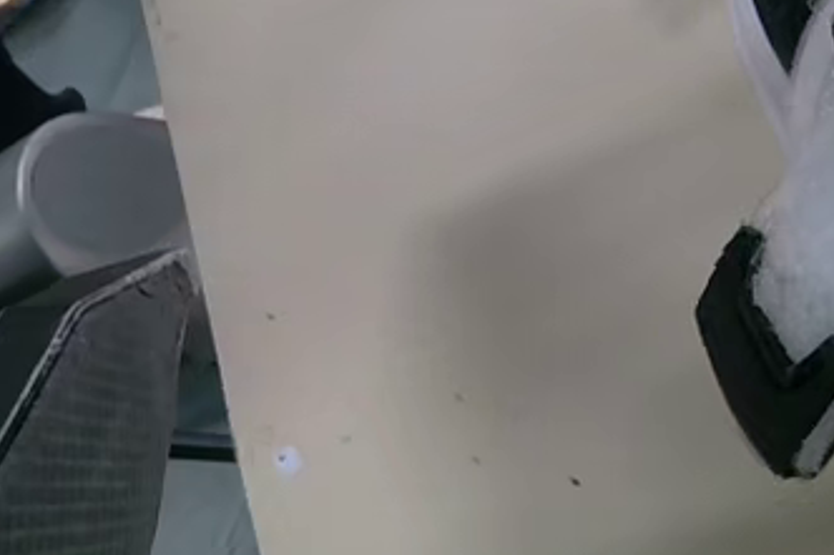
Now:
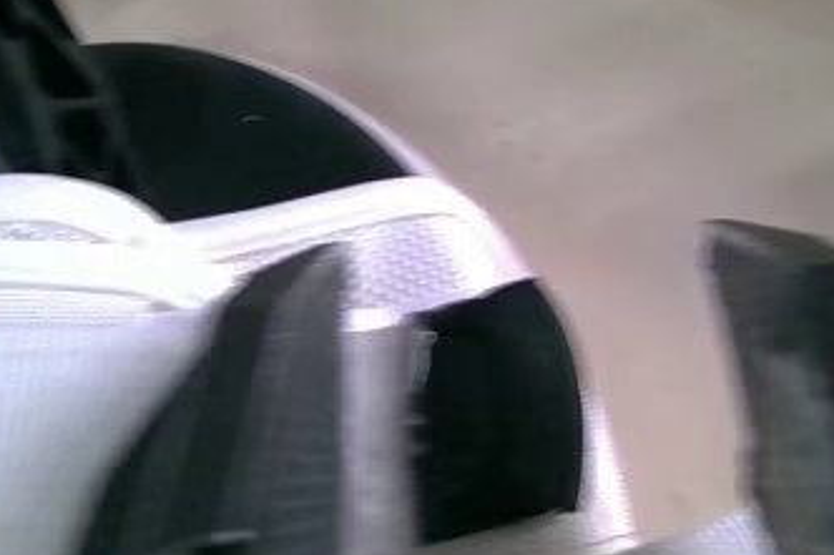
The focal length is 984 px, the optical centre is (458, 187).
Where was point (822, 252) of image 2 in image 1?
on the gripper
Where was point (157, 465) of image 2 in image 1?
on the gripper
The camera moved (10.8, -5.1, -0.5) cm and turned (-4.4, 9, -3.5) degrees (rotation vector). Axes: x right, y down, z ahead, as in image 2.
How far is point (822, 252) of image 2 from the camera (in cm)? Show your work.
In image 1: it moves with the camera, so can't triangulate
Depth by eye: about 8.7 cm
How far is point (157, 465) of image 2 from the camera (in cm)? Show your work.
In image 1: it moves with the camera, so can't triangulate
Depth by eye: about 7.0 cm
